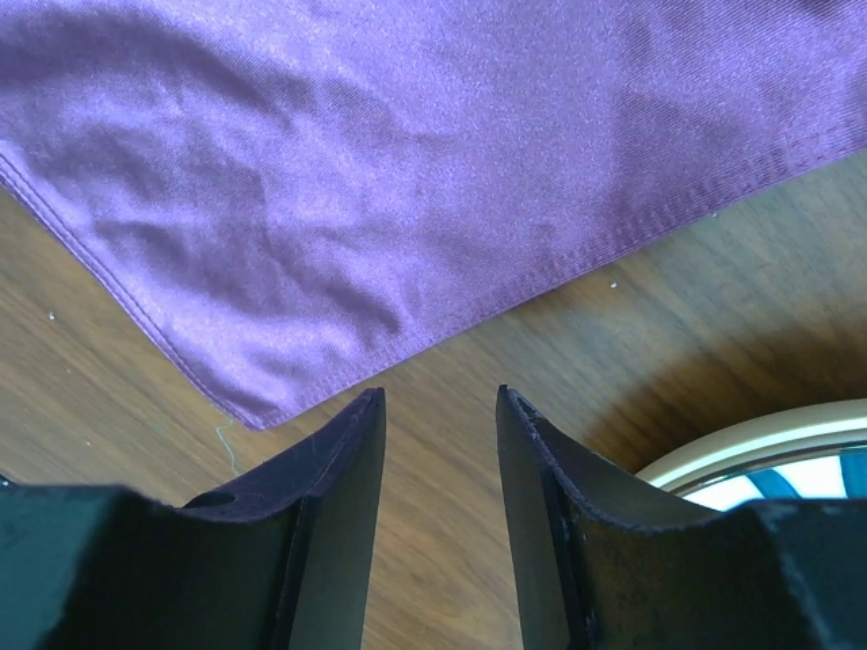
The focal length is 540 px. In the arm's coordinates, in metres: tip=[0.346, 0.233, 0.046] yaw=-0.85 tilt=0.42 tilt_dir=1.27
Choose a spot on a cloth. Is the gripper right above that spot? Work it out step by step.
Cloth: pixel (308, 188)
Going straight down, the gripper lands at: (463, 336)
Error right in the picture ≈ -0.050 m
Error up in the picture ≈ 0.046 m
Picture right, in the arm's axes = (cos(yaw), sin(yaw)) = (cos(-0.85), sin(-0.85)) = (0.660, -0.751)
Picture up, in the arm's axes = (-sin(yaw), cos(yaw)) = (0.751, 0.660)
Move = error right * picture right + error up * picture up = -0.050 * (0.660, -0.751) + 0.046 * (0.751, 0.660) = (0.002, 0.068) m
Goal = tip + move = (0.346, 0.233) + (0.002, 0.068) = (0.348, 0.301) m
Distance to move = sqrt(0.002^2 + 0.068^2) = 0.068 m
Lined up (within 0.02 m)? 0.068 >= 0.02, so no
